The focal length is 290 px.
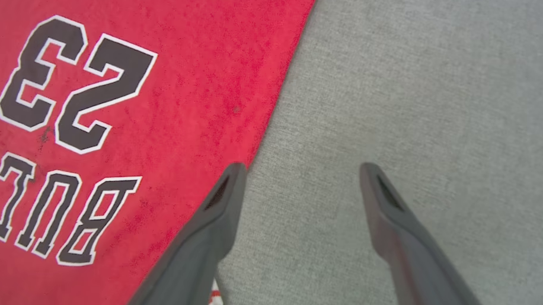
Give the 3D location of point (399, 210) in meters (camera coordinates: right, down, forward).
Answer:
(0.038, 0.017, 0.081)

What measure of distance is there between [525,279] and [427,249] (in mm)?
190

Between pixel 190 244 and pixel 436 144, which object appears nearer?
pixel 190 244

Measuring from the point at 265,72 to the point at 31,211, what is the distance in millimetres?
186

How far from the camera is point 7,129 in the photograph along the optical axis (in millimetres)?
210

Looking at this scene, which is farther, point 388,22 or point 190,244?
point 388,22

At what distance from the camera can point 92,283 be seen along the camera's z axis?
7.83 inches

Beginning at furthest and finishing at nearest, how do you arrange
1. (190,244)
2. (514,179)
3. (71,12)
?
(71,12), (514,179), (190,244)

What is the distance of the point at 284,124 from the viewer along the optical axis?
196mm

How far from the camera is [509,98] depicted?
7.51 inches

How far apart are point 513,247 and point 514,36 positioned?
0.511 feet

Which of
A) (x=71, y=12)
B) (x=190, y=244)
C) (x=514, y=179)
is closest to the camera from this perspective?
(x=190, y=244)

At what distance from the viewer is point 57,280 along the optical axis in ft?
0.665

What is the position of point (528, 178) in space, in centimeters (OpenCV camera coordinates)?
(18.2, 1.8, 18.5)

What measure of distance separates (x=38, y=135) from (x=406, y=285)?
24.3cm

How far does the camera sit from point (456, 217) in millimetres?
185

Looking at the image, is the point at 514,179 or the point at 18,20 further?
the point at 18,20

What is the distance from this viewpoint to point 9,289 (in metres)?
0.209

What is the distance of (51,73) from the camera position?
0.211 m

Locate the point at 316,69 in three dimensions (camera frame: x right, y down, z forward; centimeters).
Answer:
(3.1, -5.8, 19.8)

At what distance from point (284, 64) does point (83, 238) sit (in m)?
0.179

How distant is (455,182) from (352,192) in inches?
2.86

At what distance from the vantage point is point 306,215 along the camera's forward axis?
0.190 meters
